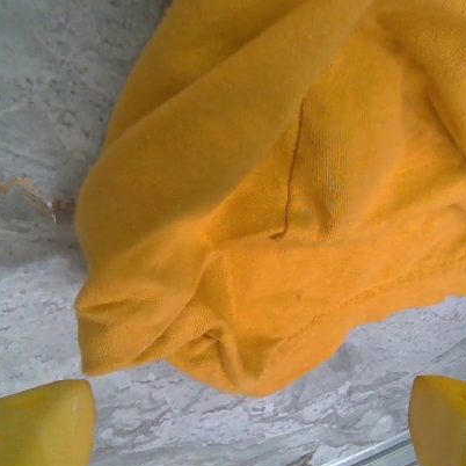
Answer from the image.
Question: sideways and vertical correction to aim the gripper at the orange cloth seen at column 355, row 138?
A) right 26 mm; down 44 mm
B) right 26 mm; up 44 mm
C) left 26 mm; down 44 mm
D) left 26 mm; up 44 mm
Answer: B

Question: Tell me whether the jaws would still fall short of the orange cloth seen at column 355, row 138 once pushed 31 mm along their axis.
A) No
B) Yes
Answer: B

